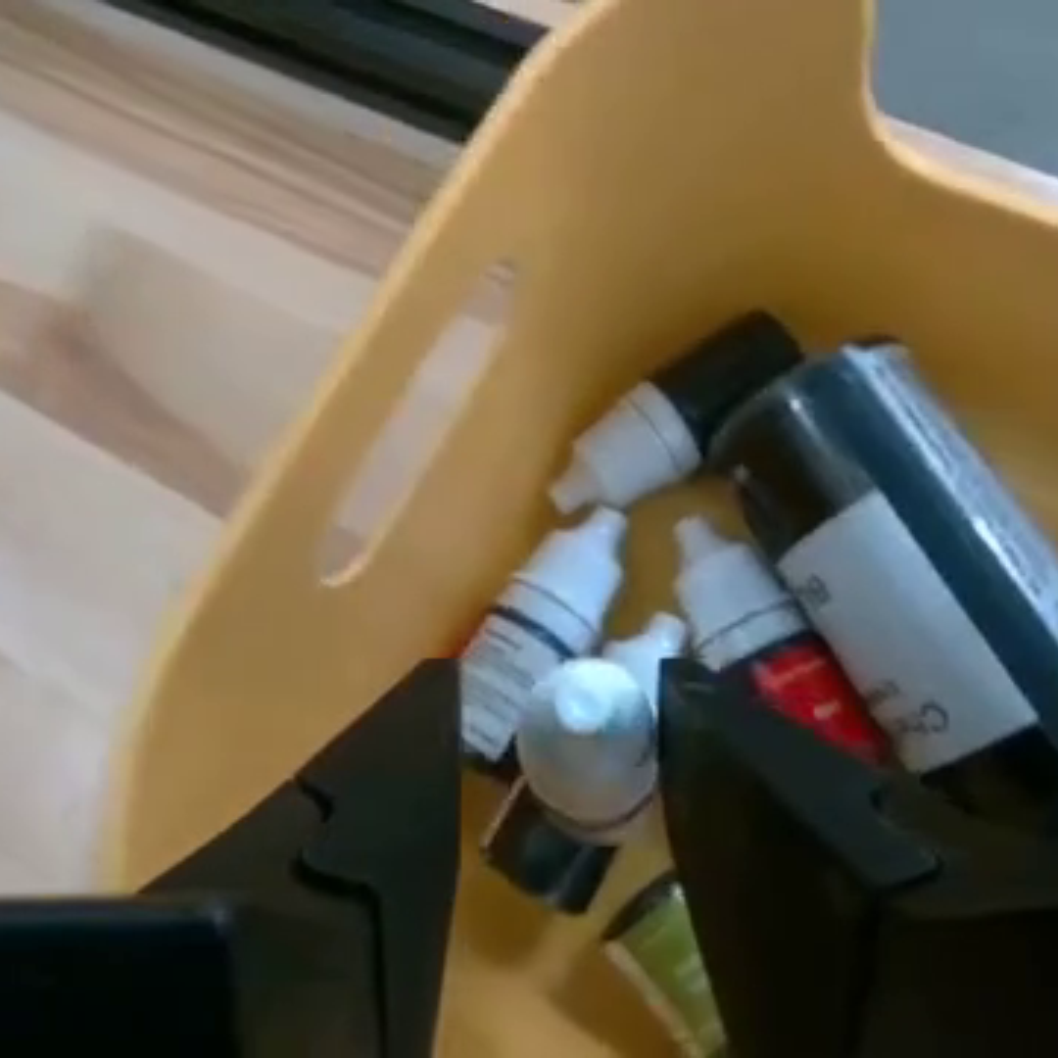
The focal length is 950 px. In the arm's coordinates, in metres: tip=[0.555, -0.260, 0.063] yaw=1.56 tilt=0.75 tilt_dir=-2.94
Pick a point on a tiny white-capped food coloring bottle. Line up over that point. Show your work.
Tiny white-capped food coloring bottle: at (586, 721)
Going straight down, the gripper lands at: (569, 694)
Offset right in the image ≈ 0.002 m
Offset up in the image ≈ -0.004 m
Image right, in the arm's axes = (cos(yaw), sin(yaw)) = (cos(1.56), sin(1.56)) = (0.011, 1.000)
Image up, in the arm's axes = (-sin(yaw), cos(yaw)) = (-1.000, 0.011)
Move = offset right · image right + offset up · image up = 0.002 · (0.011, 1.000) + (-0.004) · (-1.000, 0.011) = (0.004, 0.002) m
Goal = tip + move = (0.555, -0.260) + (0.004, 0.002) = (0.559, -0.258) m
Distance to move = √(0.004² + 0.002²) = 0.004 m
Lined up before the move (within 0.02 m)? 0.004 < 0.02, so yes
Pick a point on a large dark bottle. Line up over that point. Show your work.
Large dark bottle: at (933, 589)
Going straight down, the gripper lands at: (569, 694)
Offset right in the image ≈ 0.049 m
Offset up in the image ≈ 0.019 m
Image right, in the arm's axes = (cos(yaw), sin(yaw)) = (cos(1.56), sin(1.56)) = (0.011, 1.000)
Image up, in the arm's axes = (-sin(yaw), cos(yaw)) = (-1.000, 0.011)
Move = offset right · image right + offset up · image up = 0.049 · (0.011, 1.000) + 0.019 · (-1.000, 0.011) = (-0.018, 0.049) m
Goal = tip + move = (0.555, -0.260) + (-0.018, 0.049) = (0.537, -0.211) m
Distance to move = √((-0.018)² + 0.049²) = 0.052 m
Lined up before the move (within 0.02 m)? 0.052 ≥ 0.02, so no
